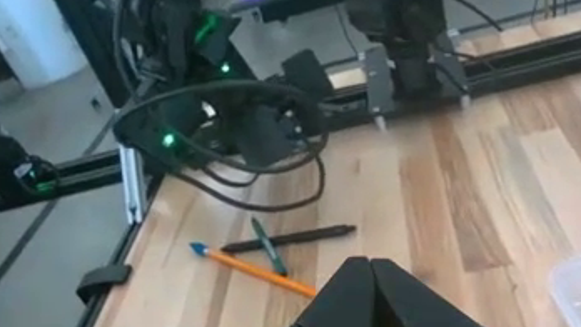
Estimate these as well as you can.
Q: The point at (67, 114) and the point at (481, 149): which one is nearer to the camera?
A: The point at (481, 149)
Q: The point at (309, 4) and the point at (62, 192): which one is nearer to the camera?
A: The point at (62, 192)
Q: The point at (129, 162) and the point at (60, 45): which one is nearer to the camera?
A: The point at (129, 162)
Q: Looking at this photo, what's the depth of the point at (373, 4), in millimeters?
A: 601 millimeters
Q: Estimate the distance that separates the point at (60, 45) and the point at (481, 149). I need it in millimeters.
A: 4262 millimeters
Q: how far the point at (67, 114) from the point at (129, 162)
I need it in millimeters.
A: 3339 millimeters
